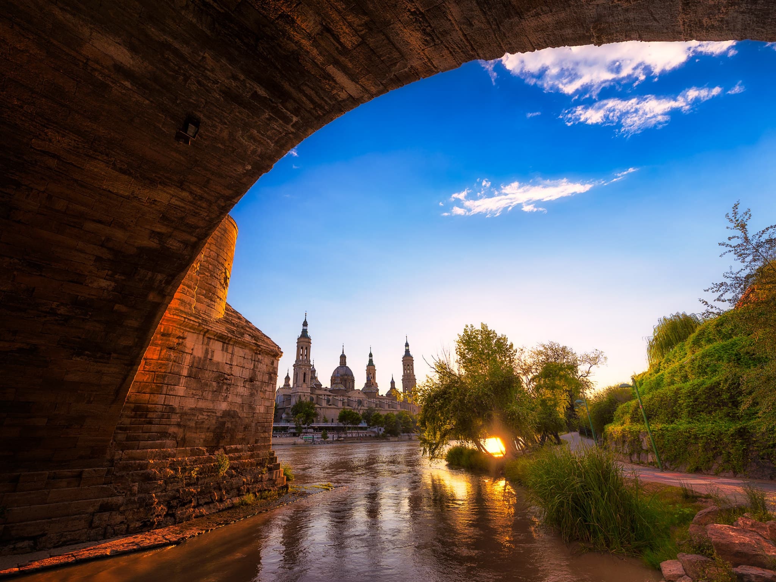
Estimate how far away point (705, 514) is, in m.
4.777
